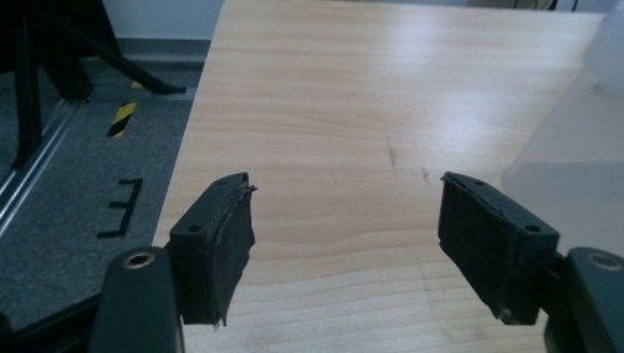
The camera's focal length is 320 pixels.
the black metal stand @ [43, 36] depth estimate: 38 in
